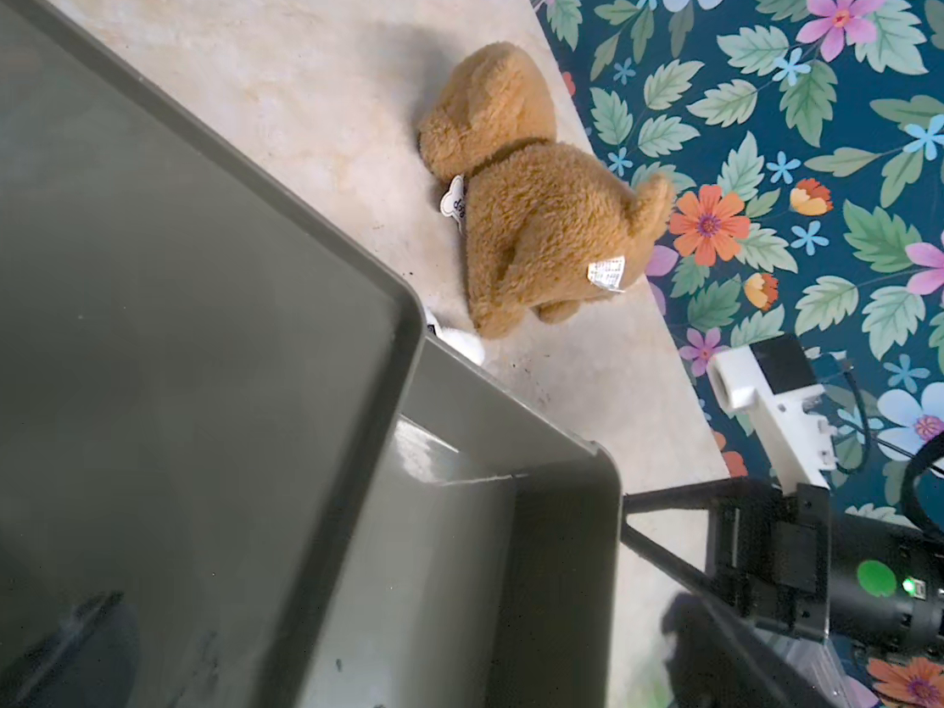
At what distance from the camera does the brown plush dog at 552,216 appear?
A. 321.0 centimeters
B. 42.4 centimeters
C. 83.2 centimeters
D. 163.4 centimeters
B
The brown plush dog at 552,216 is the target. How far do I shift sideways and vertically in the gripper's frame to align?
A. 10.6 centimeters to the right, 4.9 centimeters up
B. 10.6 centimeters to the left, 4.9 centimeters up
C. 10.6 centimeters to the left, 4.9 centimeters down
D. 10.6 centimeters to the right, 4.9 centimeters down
D
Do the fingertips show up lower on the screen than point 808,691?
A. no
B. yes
A
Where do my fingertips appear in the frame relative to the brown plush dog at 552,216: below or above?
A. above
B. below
B
